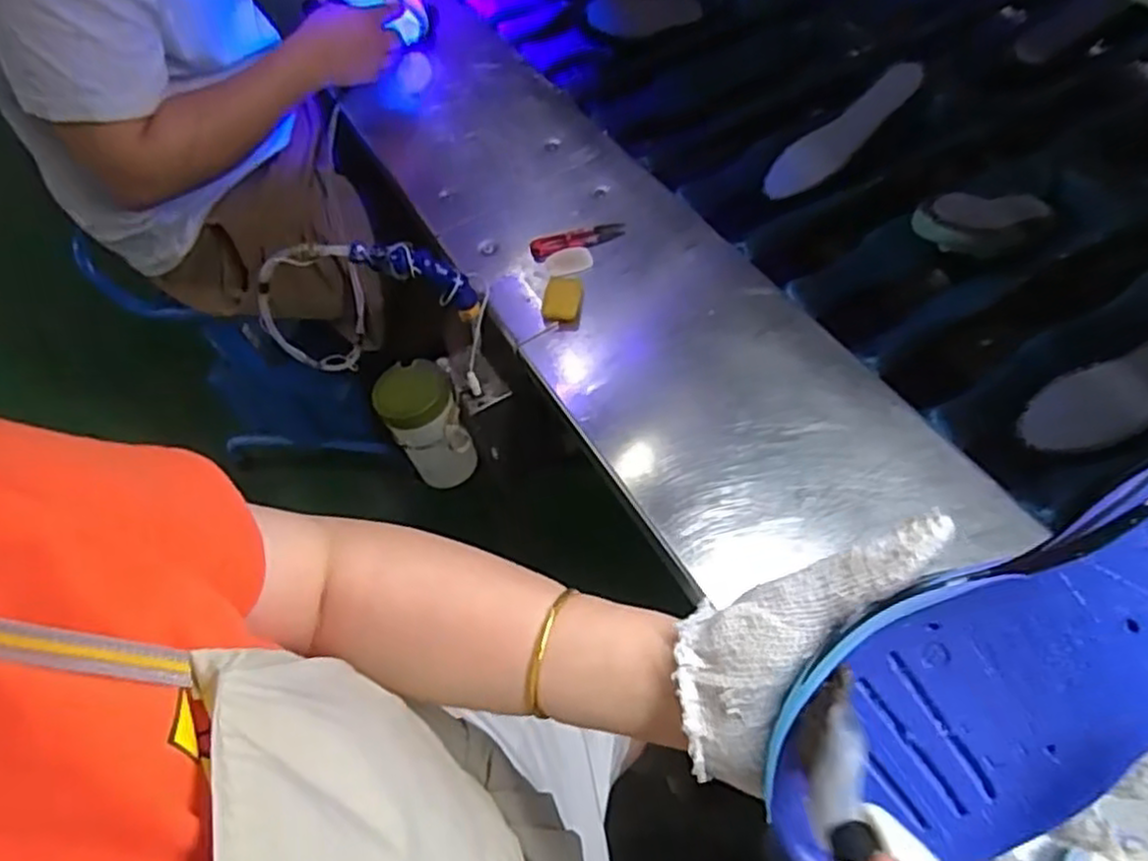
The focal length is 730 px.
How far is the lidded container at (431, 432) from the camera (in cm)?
77.3
